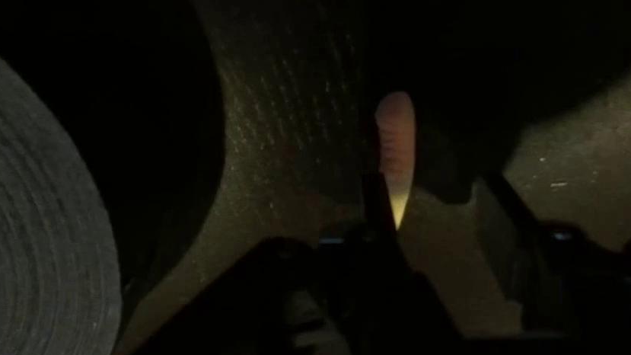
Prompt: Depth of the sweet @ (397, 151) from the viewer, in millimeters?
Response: 172

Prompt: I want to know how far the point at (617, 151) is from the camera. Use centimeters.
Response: 17.7

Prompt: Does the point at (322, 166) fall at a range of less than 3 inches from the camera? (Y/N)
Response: N

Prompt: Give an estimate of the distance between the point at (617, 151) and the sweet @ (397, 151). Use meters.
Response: 0.073

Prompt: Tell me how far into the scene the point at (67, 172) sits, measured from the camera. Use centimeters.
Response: 13.2

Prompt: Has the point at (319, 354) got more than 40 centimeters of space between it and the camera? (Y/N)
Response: N

